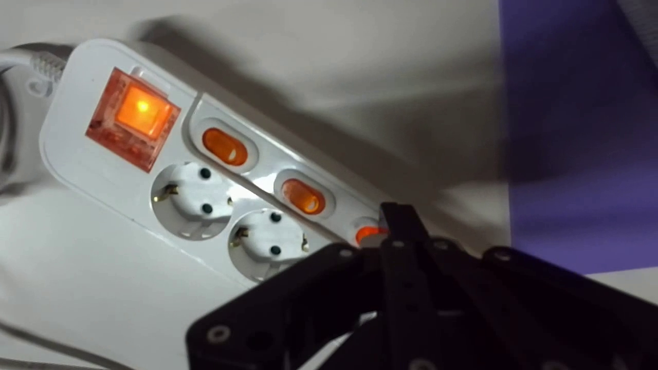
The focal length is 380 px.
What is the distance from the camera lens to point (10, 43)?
198 mm

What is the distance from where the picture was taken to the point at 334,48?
190mm

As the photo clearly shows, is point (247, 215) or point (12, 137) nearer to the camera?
point (247, 215)

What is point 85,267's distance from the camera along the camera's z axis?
0.776 feet

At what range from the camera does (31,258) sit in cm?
23.7

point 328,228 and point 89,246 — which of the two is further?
point 89,246

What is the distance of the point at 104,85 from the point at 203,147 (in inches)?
1.91

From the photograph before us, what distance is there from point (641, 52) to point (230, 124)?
199mm

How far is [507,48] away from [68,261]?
280mm

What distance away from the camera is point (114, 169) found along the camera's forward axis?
0.174m

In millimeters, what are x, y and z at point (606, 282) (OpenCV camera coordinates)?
(160, 55, 219)

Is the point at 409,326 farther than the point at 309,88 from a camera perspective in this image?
No

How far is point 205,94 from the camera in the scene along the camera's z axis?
166 mm

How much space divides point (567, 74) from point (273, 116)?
150 millimetres

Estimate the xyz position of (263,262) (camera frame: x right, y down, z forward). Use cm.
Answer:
(-3.6, 4.0, 20.0)

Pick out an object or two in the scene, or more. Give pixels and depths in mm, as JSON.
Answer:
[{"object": "big square switch", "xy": [143, 110], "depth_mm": 166}]

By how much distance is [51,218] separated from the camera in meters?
0.228

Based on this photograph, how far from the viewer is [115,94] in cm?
16.4
